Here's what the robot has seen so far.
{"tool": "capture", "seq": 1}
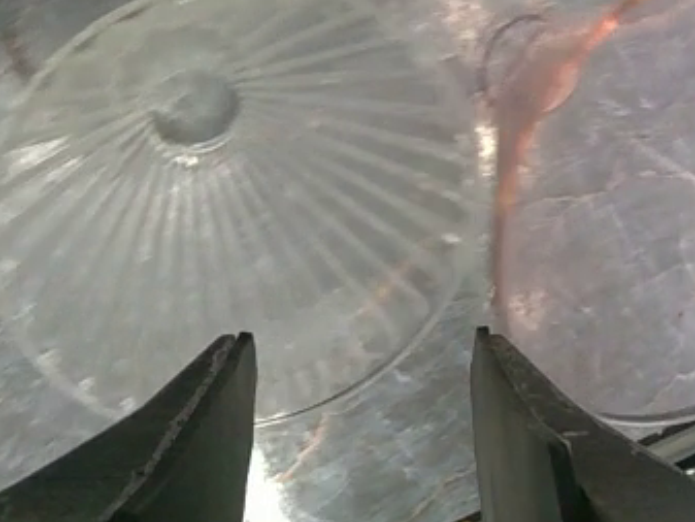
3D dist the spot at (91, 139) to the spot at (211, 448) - 6 inches
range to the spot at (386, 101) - 10 inches
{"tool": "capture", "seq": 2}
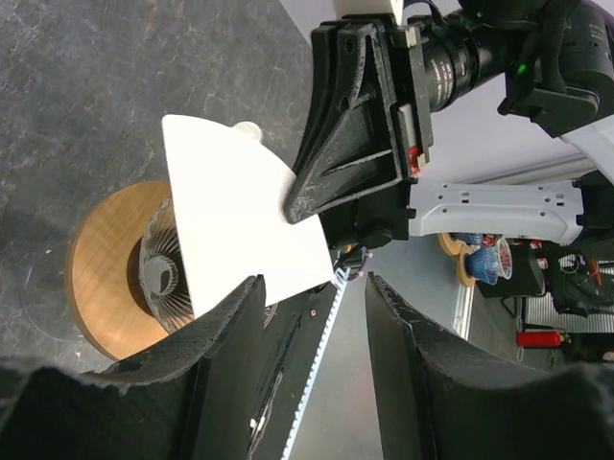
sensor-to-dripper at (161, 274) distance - 11 inches
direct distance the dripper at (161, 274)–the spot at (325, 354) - 14 inches
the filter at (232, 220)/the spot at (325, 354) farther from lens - the spot at (325, 354)
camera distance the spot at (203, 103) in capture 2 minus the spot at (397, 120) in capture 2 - 10 inches
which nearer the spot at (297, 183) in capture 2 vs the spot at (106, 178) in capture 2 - the spot at (297, 183) in capture 2
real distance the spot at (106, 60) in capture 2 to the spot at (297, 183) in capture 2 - 11 inches
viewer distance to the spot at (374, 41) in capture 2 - 9 inches
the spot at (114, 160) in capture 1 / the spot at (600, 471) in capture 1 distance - 7 inches
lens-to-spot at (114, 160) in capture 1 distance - 9 inches
